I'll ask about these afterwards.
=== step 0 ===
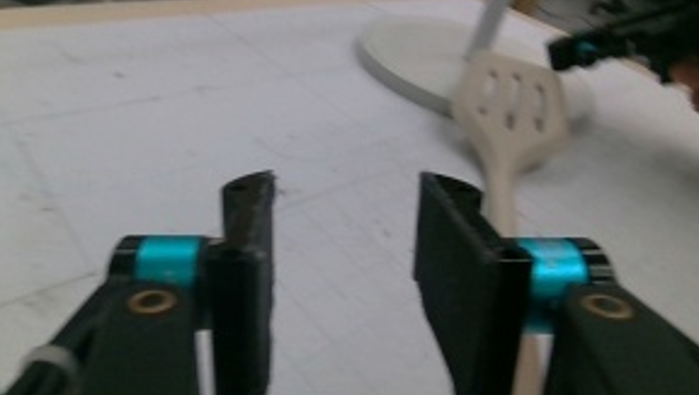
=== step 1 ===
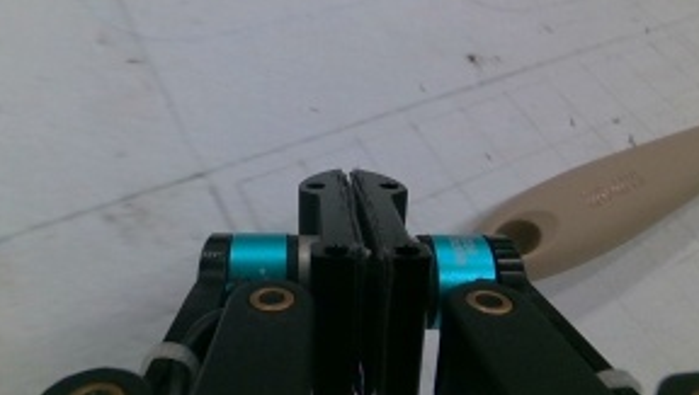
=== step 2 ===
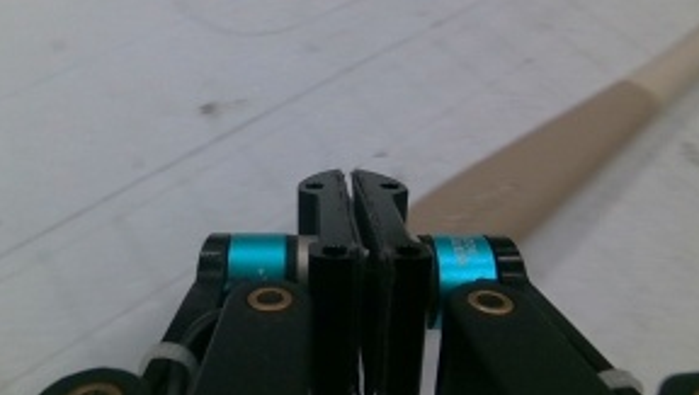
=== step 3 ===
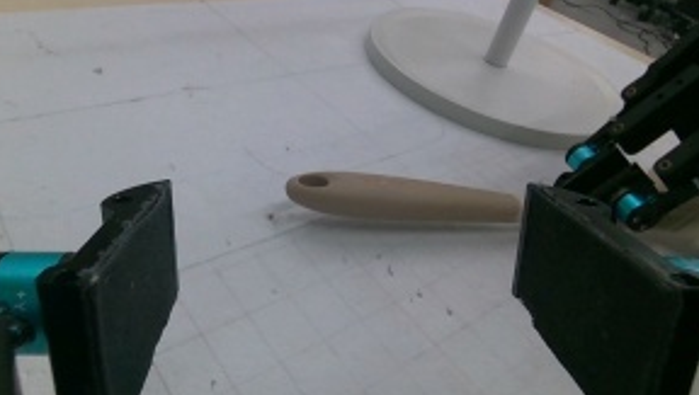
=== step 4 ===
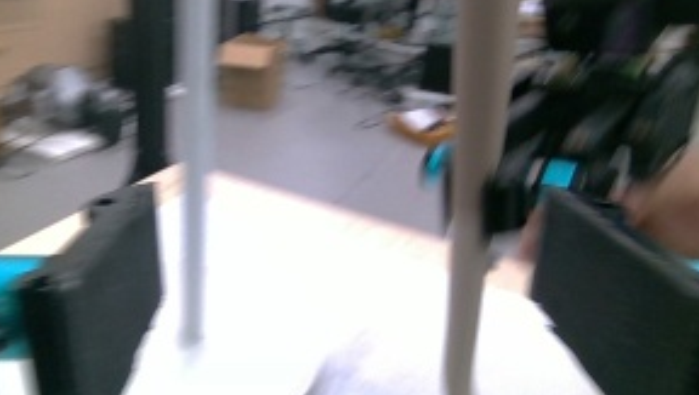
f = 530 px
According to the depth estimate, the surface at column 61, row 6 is 2678 millimeters from the camera.
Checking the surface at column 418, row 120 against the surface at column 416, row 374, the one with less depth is the surface at column 416, row 374.
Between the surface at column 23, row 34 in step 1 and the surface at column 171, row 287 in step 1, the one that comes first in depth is the surface at column 171, row 287 in step 1.
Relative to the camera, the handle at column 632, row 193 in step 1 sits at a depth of 155 millimeters.
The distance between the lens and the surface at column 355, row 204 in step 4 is 2159 millimeters.
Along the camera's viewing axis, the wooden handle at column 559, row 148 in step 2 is 164 millimeters out.
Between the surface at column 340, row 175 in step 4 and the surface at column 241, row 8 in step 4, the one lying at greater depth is the surface at column 241, row 8 in step 4.
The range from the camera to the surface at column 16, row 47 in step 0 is 341 millimeters.
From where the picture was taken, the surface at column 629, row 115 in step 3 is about 291 millimeters away.
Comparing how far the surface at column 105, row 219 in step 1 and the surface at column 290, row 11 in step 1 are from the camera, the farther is the surface at column 290, row 11 in step 1.
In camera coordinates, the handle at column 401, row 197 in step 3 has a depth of 249 millimeters.
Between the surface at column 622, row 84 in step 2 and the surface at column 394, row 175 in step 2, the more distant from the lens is the surface at column 622, row 84 in step 2.
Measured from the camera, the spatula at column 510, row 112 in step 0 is 371 millimeters away.
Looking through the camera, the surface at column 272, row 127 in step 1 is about 154 millimeters away.
